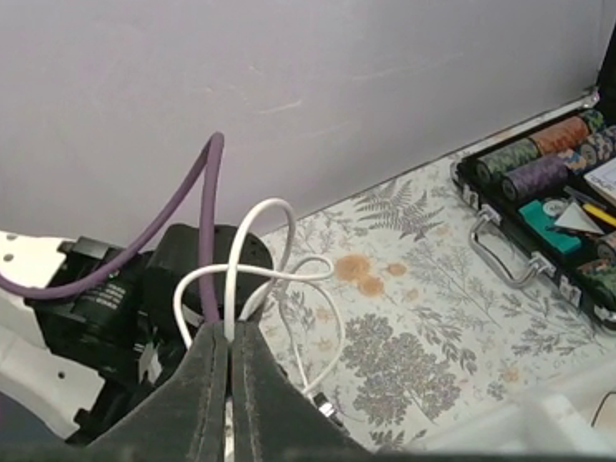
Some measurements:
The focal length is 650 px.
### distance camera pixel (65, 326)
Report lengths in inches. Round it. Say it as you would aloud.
sixteen inches

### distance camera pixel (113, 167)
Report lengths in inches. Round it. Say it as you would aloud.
thirty-one inches

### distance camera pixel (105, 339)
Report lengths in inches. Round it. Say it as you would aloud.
sixteen inches

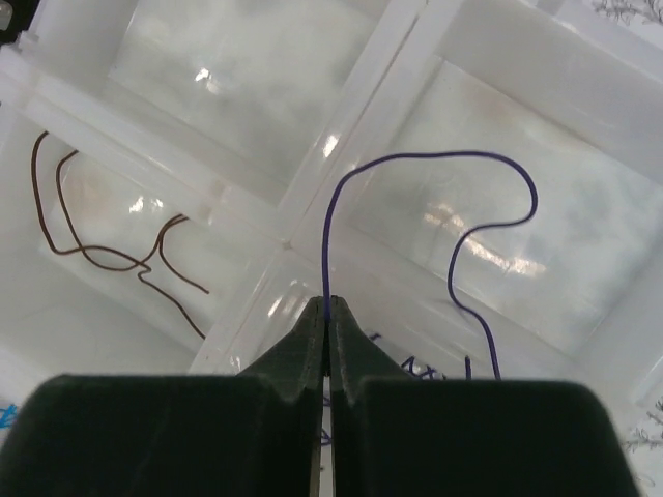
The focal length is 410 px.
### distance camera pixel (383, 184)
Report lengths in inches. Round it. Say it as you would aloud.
nine inches

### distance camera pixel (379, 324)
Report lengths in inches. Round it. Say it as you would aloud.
six inches

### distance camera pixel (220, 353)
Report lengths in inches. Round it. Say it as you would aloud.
seven inches

